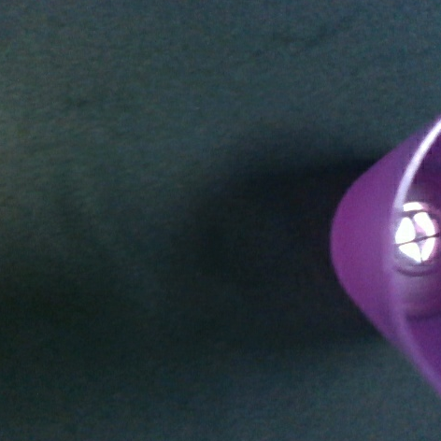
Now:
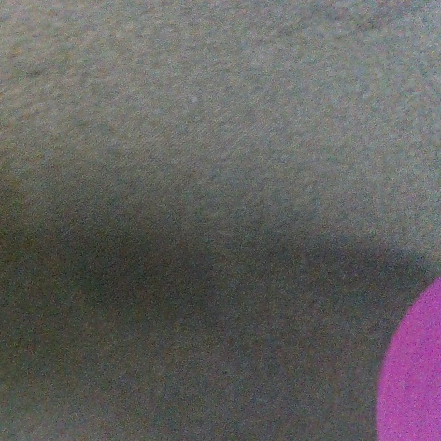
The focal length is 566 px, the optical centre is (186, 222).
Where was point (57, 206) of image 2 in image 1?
[109, 194]
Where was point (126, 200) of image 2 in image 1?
[157, 184]
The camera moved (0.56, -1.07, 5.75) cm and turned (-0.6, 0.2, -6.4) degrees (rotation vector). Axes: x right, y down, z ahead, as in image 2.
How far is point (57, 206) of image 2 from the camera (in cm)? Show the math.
In image 1: (109, 194)
Lens distortion: small
Without the rotation = (109, 194) rotated by (0.6, -0.2, 6.4) degrees = (111, 180)
Disparity in x = 111 - 57 = 54 px
Pixels from centre = 111 - 186 = -75 px
Depth = (focal length × move right - pixels from centre × move ahead) / disparity = (566 × 0.56 - (-75) × 5.75) / 54 = (316.96 - (-431.25)) / 54 = 748.21 / 54 = 13.9 cm
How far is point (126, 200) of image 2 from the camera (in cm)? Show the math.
In image 1: (157, 184)
Lens distortion: small
Without the rotation = (157, 184) rotated by (0.6, -0.2, 6.4) degrees = (160, 175)
Disparity in x = 160 - 126 = 34 px
Pixels from centre = 160 - 186 = -26 px
Depth = (focal length × move right - pixels from centre × move ahead) / disparity = (566 × 0.56 - (-26) × 5.75) / 34 = (316.96 - (-149.5)) / 34 = 466.46 / 34 = 13.7 cm
